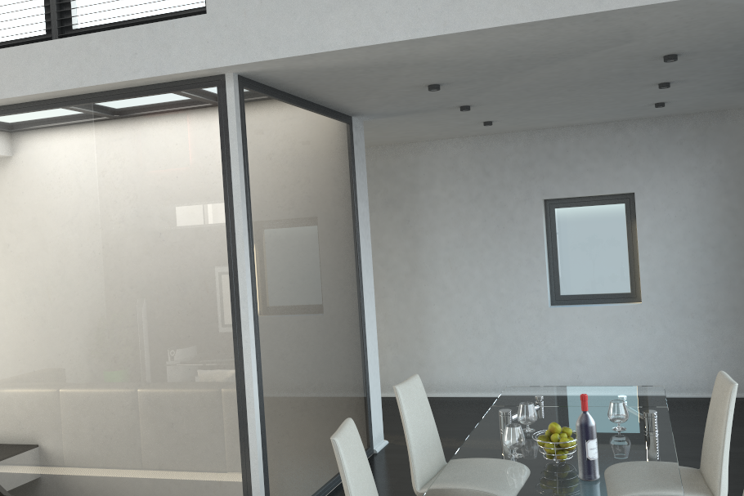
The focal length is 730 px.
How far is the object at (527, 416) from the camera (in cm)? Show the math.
Edges: (527, 401), (527, 432)
True size ≈ 15.2 cm
Apparent size = 432 - 401 = 31 px
Depth = focal length * true size / apparent size = 730 * 15.2 / 31 = 357.9 cm
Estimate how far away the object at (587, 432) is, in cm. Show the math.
Edges: (583, 393), (589, 481)
True size ≈ 33.9 cm
Apparent size = sqrt((589 - 583)^2 + (481 - 393)^2) = 88 px
Depth = focal length * true size / apparent size = 730 * 33.9 / 88 = 281.2 cm
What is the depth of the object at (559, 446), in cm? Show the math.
Edges: (536, 442), (576, 442)
True size ≈ 16.7 cm
Apparent size = 576 - 536 = 40 px
Depth = focal length * true size / apparent size = 730 * 16.7 / 40 = 304.8 cm
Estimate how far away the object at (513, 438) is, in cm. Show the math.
Edges: (514, 422), (514, 459)
True size ≈ 16.1 cm
Apparent size = 459 - 422 = 37 px
Depth = focal length * true size / apparent size = 730 * 16.1 / 37 = 317.6 cm
